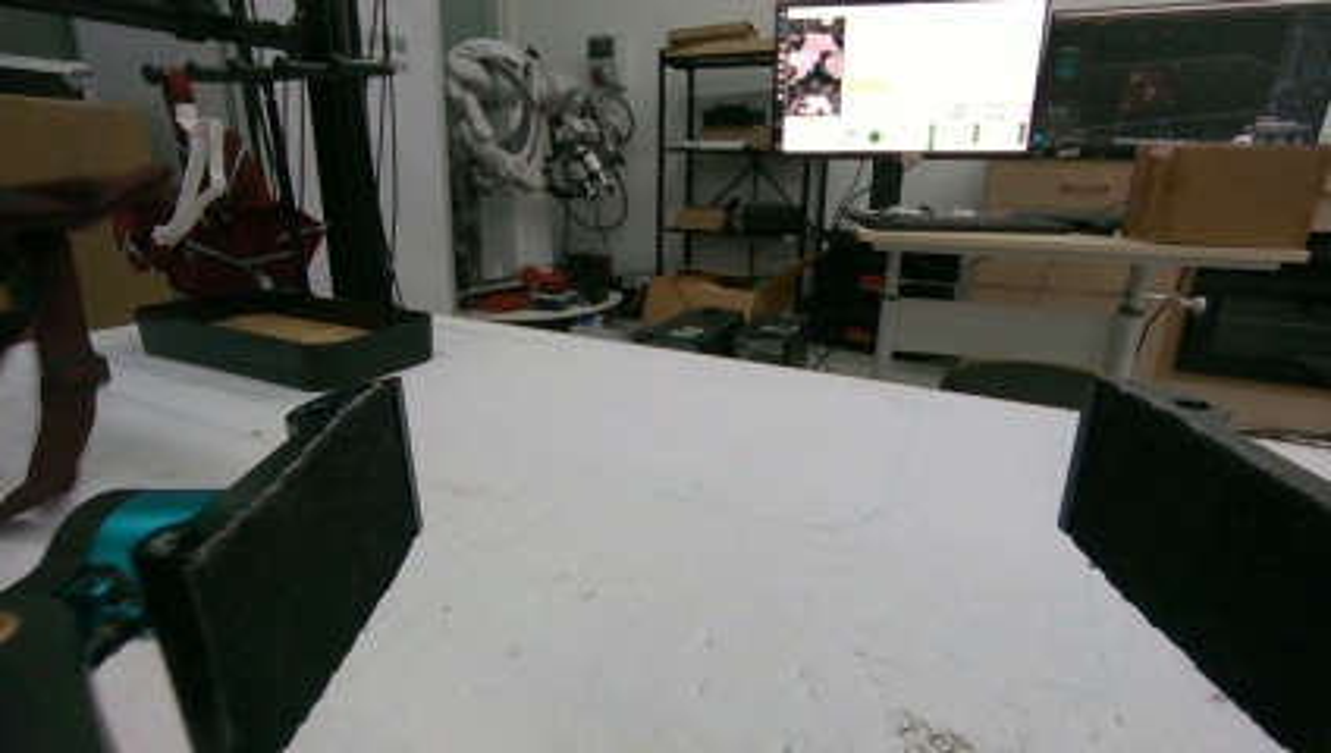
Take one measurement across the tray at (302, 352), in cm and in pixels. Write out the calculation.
Physical size ≈ 20.4 cm
Edges: (138, 325), (431, 356)
Size in the image = √((431 - 138)² + (356 - 325)²) = 295 px
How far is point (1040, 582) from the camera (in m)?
0.231
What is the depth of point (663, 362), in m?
0.475
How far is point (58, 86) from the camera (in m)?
1.665
